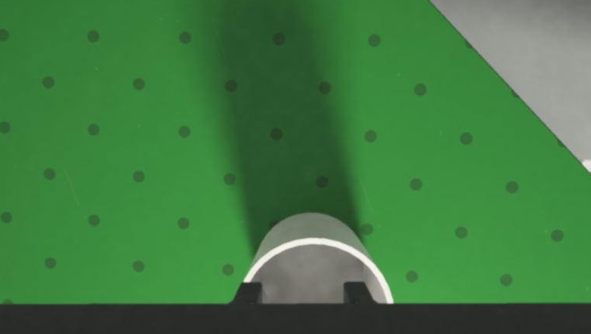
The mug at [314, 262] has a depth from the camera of 0.253 m.
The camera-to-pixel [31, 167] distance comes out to 0.259 m.
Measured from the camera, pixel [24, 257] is 0.262 m away.
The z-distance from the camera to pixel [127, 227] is 0.260 m.
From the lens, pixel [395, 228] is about 0.255 m away.
